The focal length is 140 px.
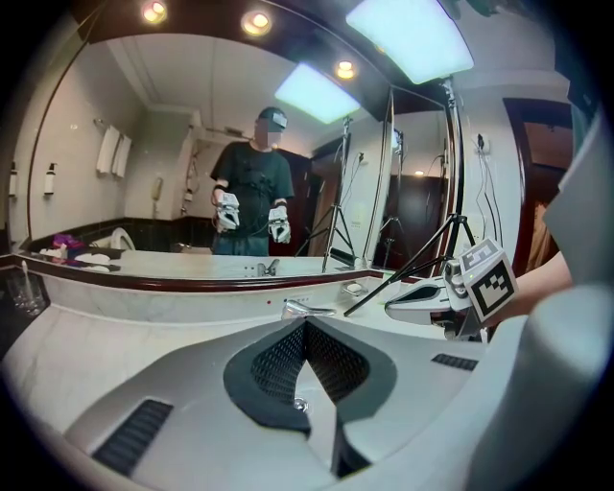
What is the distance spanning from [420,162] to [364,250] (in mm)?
722

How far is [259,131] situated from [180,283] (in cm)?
92.9

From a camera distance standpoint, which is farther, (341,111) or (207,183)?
(207,183)

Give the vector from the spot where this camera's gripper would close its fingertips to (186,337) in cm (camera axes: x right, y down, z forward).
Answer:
(-29.1, 17.2, 14.1)

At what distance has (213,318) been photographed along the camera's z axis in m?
0.32

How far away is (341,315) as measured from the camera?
1.552ft

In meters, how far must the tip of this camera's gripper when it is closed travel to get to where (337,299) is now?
0.49

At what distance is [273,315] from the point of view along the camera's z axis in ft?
1.36

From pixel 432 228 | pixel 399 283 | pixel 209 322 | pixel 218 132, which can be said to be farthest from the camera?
pixel 218 132

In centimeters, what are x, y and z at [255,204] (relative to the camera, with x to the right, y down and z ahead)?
(-30.4, -23.8, 85.3)

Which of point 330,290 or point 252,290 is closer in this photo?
point 252,290

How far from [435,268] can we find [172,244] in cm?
247.6

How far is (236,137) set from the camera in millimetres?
1625

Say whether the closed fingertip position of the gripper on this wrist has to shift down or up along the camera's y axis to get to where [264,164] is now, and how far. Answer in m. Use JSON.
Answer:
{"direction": "up", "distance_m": 0.544}

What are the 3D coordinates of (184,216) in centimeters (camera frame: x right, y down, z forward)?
(-165.1, -37.1, 163.4)

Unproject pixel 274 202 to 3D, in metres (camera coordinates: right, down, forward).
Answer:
(-0.199, -0.268, 0.926)

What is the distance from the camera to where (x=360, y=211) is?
104.8 centimetres

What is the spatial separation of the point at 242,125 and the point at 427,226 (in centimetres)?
232.8

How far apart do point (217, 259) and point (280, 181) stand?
632mm

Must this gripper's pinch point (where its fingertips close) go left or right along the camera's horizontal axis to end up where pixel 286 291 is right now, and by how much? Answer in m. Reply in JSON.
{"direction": "left", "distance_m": 0.064}

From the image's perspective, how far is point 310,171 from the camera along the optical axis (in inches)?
74.52

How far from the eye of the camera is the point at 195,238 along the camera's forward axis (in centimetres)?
181.0

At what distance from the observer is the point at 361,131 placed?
1.06 m

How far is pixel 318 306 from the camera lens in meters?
0.51

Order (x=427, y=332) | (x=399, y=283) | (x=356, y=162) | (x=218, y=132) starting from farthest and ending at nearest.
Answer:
(x=218, y=132) > (x=356, y=162) > (x=399, y=283) > (x=427, y=332)

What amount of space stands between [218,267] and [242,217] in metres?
0.33

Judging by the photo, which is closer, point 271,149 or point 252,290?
point 252,290
